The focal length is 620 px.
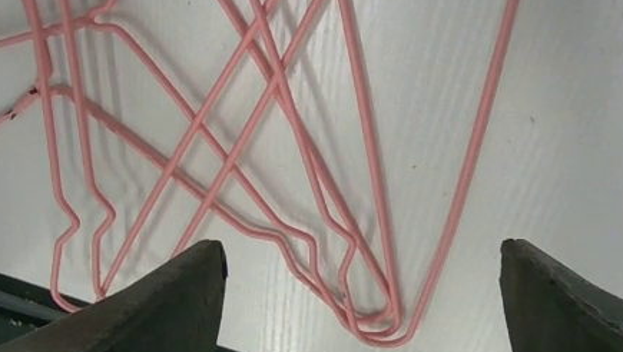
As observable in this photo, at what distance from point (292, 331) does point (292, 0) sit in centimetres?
20.4

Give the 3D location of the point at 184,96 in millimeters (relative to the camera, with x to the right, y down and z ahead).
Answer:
(-64, -41, 324)

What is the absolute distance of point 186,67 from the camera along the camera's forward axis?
314mm

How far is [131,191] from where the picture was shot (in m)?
0.37

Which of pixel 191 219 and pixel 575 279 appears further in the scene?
pixel 191 219

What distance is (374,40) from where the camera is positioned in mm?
274

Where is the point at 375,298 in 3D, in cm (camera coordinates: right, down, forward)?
(3.7, 6.9, 34.8)

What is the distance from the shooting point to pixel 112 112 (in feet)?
1.13

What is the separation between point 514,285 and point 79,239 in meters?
0.33

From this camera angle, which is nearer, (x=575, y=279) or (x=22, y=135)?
(x=575, y=279)

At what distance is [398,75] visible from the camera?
278 mm

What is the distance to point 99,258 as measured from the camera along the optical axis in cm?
37.5

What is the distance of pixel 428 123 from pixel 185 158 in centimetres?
13.7

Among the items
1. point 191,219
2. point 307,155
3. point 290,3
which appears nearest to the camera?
point 290,3

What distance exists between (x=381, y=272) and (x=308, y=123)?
3.66 inches

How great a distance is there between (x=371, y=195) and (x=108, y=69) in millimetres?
151

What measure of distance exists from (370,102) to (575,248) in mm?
122

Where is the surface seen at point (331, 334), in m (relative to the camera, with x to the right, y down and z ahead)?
(0.013, 0.096, 0.374)

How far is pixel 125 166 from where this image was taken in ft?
1.19

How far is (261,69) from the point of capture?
300 mm

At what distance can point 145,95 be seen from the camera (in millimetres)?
331

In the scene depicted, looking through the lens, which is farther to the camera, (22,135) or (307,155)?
(22,135)

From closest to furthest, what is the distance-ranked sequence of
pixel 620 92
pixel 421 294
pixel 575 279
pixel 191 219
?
1. pixel 575 279
2. pixel 620 92
3. pixel 421 294
4. pixel 191 219
